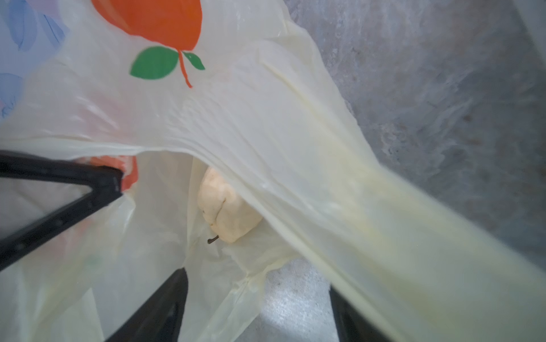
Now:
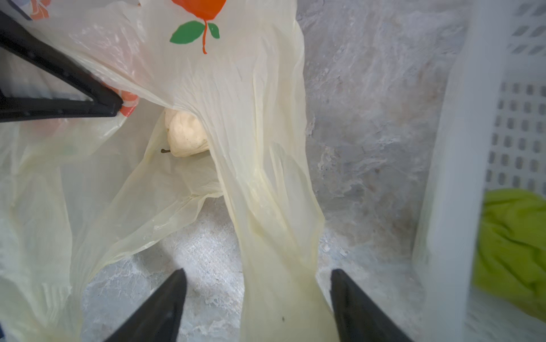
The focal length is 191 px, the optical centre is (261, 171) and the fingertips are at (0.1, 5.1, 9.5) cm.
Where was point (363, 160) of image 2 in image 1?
[439, 117]
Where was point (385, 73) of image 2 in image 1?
[406, 13]
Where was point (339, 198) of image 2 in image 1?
[435, 176]
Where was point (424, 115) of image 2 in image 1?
[489, 23]
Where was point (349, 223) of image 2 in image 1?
[471, 200]
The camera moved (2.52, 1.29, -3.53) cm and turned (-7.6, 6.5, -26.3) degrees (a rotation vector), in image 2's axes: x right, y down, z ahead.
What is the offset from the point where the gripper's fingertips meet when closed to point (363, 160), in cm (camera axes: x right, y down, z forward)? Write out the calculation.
In image 1: (439, 117)
Lens distortion: small
With the camera's turn undone = (439, 117) rotated by (7.6, -6.5, 26.3) degrees = (415, 171)
Parallax in x = 415 - 363 = 52 px
Pixels from centre = 415 - 261 = 154 px
Depth = (focal length × move right - pixels from centre × move ahead) / parallax = (191 × 2.52 - 154 × (-3.53)) / 52 = (481.32 - (-543.62)) / 52 = 1024.94 / 52 = 19.7 cm
Right of the camera = (x - centre x) × depth / focal length = (363 - 261) × 19.7 / 191 = 10.5 cm
Down from the camera = (y - centre y) × depth / focal length = (160 - 171) × 19.7 / 191 = -1.1 cm
From the fingertips = (right, down, depth) - fingertips = (10.5, -1.1, 19.7) - (0.1, 5.1, 9.5) = (10.4, -6.2, 10.2) cm
If I closed now, would that point be between the fingertips? no
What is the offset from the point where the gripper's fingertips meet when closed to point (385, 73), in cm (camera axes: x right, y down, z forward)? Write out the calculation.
In image 1: (406, 13)
Lens distortion: small, but non-square pixels can throw off triangulation
Estimated depth ≈ 20.9 cm
Right of the camera ≈ 13.6 cm
Down from the camera ≈ -9.9 cm
From the fingertips = (right, down, depth) - fingertips = (13.6, -9.9, 20.9) - (0.1, 5.1, 9.5) = (13.5, -15.0, 11.4) cm
If I closed now, would that point be between the fingertips? no
